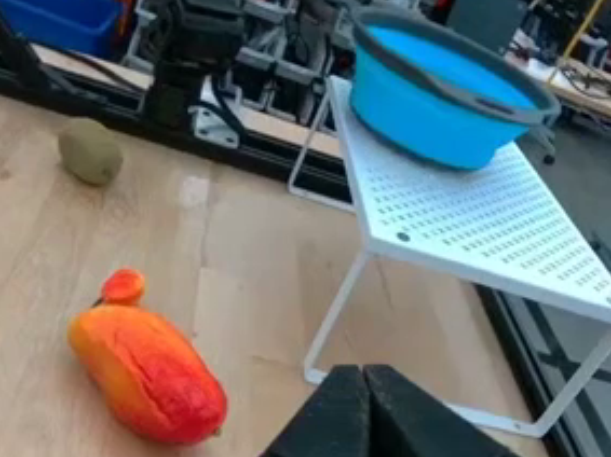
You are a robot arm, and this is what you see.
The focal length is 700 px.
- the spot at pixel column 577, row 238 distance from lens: 23.5 inches.
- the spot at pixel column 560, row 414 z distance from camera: 22.1 inches.
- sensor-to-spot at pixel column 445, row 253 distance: 18.9 inches.
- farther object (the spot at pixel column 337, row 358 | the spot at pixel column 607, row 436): The spot at pixel column 607, row 436.
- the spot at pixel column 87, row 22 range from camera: 91.9 inches.
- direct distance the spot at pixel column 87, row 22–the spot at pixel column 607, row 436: 84.1 inches.
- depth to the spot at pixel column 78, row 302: 19.9 inches.
